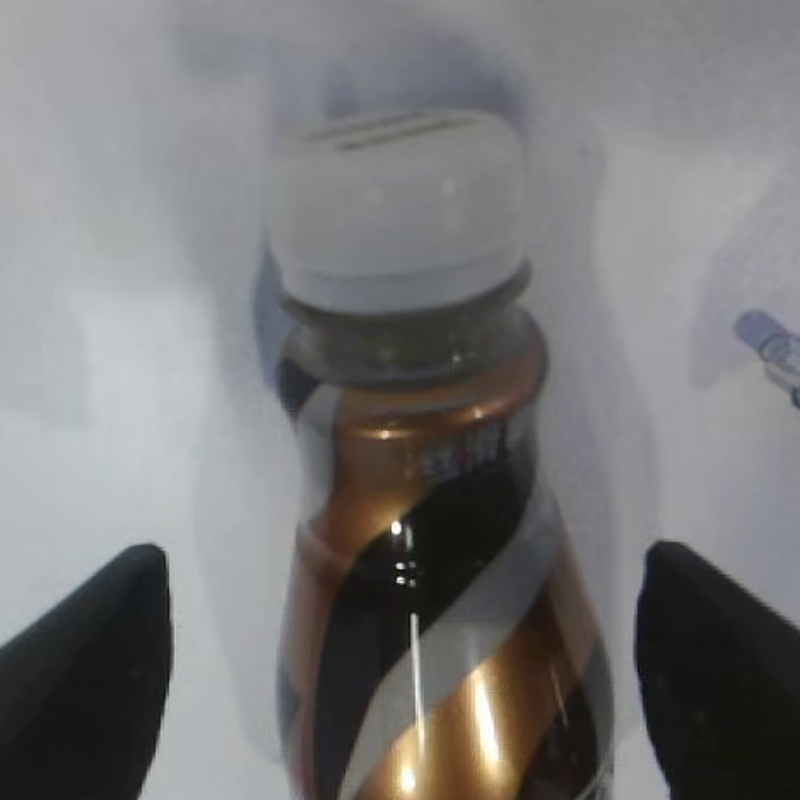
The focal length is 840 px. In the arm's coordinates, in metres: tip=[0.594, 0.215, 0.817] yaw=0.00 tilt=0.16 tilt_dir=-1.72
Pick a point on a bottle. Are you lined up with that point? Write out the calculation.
Bottle: pixel (431, 650)
Spot straight below the gripper: (405, 603)
Gap right in the picture ~ 0.004 m
Gap up in the picture ~ 0.000 m
Picture right, in the arm's axes = (cos(yaw), sin(yaw)) = (cos(0.00), sin(0.00)) = (1.000, 0.000)
Picture up, in the arm's axes = (-sin(yaw), cos(yaw)) = (0.000, 1.000)
Move = gap right * picture right + gap up * picture up = 0.004 * (1.000, 0.000) + 0.000 * (0.000, 1.000) = (0.004, 0.000) m
Goal = tip + move = (0.594, 0.215) + (0.004, 0.000) = (0.598, 0.215) m
Length of the move = sqrt(0.004**2 + 0.000**2) = 0.004 m
Lined up (within 0.02 m)? 0.004 < 0.02, so yes
